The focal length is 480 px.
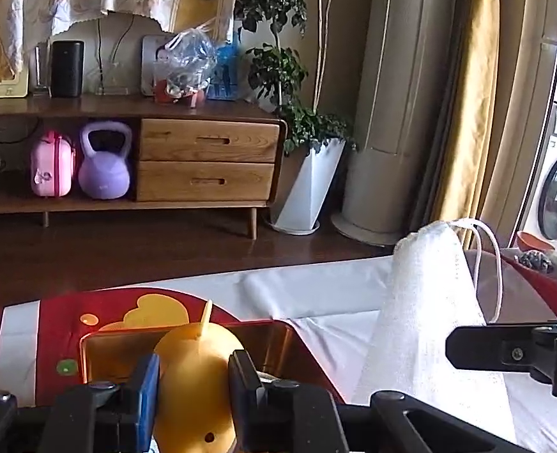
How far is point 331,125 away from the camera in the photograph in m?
1.80

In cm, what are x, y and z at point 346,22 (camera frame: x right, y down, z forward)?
(29.9, -81.6, 180.1)

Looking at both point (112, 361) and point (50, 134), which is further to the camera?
point (50, 134)

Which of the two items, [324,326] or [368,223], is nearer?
[324,326]

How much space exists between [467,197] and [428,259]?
1.70m

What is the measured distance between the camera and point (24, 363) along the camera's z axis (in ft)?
1.22

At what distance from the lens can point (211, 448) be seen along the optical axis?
0.12m

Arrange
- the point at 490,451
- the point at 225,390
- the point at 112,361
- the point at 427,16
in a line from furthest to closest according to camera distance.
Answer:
the point at 427,16 → the point at 112,361 → the point at 225,390 → the point at 490,451

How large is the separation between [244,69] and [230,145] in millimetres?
395

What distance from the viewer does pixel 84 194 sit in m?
1.55

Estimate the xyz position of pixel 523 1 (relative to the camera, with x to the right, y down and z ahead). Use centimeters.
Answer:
(98.2, -85.4, 152.5)

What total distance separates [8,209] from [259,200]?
90.1 centimetres

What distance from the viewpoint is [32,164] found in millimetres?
1417

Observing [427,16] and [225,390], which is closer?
[225,390]

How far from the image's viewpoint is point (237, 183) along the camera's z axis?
5.602ft

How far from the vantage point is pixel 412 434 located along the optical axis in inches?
3.05

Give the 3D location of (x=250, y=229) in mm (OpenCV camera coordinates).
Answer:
(-109, 10, 1839)

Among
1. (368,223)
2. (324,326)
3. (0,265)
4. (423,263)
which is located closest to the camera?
(423,263)

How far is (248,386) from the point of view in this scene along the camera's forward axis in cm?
10.6

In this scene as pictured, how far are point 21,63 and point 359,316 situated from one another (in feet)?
4.79

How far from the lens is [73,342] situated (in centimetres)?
41.3

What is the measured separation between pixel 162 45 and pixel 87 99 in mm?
344

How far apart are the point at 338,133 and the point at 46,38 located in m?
1.13
